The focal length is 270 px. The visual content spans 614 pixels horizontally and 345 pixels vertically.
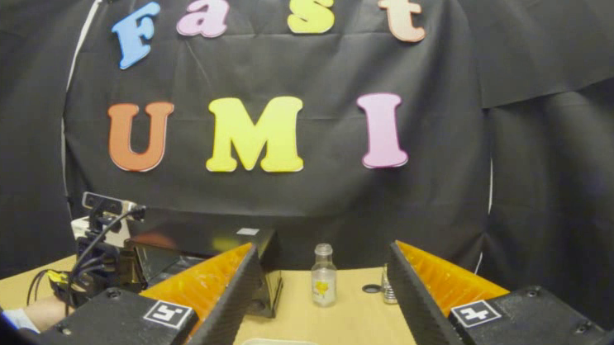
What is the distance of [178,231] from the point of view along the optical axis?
0.638 metres

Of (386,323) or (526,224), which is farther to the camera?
(526,224)

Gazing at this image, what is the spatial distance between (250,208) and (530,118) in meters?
1.064

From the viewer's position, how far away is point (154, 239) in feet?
1.810

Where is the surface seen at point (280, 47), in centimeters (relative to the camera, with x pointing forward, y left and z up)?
(92.9, 11.1, 55.8)

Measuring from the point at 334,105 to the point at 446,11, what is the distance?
82.1 cm

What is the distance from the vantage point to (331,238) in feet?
3.025

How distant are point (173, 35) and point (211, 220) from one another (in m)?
0.880

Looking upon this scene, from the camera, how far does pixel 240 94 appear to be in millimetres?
929

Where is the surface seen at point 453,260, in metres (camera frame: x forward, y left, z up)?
(0.909, -0.591, -0.433)

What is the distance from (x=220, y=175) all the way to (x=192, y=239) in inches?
15.03

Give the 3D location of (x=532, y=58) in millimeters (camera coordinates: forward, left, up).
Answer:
(564, -784, 421)

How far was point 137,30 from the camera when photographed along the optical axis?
842 mm

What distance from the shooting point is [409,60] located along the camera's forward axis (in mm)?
913

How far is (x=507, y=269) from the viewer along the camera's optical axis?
71.4cm

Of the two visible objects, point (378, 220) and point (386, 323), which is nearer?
point (386, 323)

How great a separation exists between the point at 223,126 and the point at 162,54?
0.468 metres

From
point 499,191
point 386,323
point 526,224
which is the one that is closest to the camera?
point 386,323

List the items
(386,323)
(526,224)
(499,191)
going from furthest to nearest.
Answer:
(499,191) > (526,224) > (386,323)

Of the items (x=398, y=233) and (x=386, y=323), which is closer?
(x=386, y=323)

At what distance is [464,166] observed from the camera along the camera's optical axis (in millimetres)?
901

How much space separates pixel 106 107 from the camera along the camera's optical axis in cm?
85.5

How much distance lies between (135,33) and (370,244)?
143.7 centimetres
